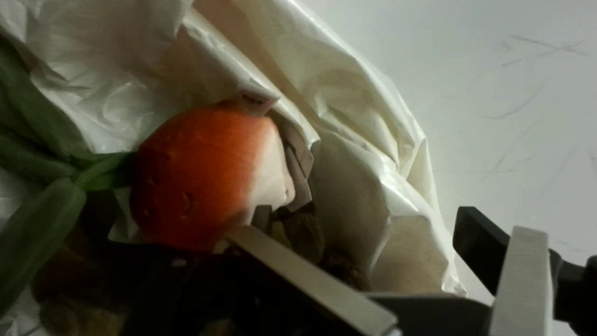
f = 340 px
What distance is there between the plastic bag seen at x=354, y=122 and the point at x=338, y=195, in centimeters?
approx. 4.5 centimeters
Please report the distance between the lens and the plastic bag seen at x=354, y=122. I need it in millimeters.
approx. 174 millimeters
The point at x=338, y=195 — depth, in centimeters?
approx. 19.6 centimeters
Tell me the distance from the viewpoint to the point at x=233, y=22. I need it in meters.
approx. 0.160 meters
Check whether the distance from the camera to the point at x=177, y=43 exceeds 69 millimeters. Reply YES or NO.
YES
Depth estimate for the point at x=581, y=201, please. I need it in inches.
approx. 8.0 inches
